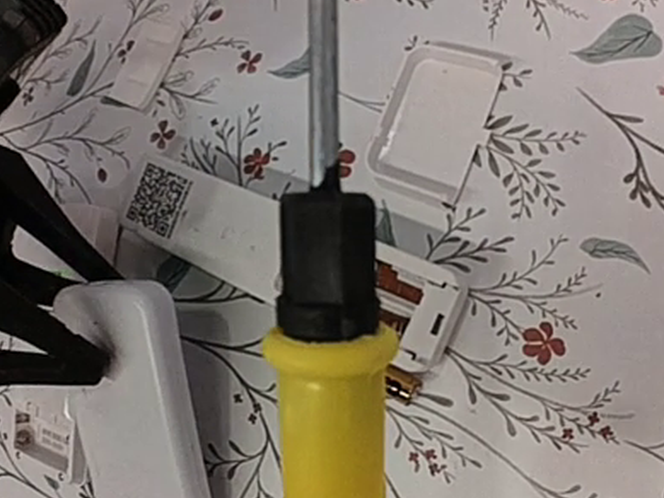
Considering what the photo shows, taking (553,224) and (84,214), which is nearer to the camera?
(553,224)

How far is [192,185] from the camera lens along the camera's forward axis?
0.745ft

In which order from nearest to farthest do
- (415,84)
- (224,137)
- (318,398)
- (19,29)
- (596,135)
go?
(318,398), (19,29), (596,135), (415,84), (224,137)

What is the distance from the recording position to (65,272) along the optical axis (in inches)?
10.04

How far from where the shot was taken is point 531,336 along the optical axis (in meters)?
0.187

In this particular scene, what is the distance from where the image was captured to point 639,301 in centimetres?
17.4

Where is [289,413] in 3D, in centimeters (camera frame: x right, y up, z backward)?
(-0.6, -2.2, -7.6)

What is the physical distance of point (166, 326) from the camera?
0.648 feet

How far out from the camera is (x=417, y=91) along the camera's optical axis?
215mm

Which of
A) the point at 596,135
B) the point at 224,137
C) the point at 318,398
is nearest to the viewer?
the point at 318,398

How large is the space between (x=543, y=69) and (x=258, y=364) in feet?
0.517

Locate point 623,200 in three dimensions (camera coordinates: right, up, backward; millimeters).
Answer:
(99, 17, -181)

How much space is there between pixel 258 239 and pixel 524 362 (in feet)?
0.340

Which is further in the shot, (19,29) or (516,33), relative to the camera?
(516,33)

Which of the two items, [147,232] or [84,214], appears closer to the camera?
[147,232]

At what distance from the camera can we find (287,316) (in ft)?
0.245

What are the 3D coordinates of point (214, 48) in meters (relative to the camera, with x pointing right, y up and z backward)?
(-0.056, 0.096, -0.263)

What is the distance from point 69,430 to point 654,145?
27.4 cm

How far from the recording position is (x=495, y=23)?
0.686 feet

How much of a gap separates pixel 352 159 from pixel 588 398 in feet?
0.406

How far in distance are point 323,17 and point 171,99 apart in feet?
0.679

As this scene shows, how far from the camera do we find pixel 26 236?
0.267 metres
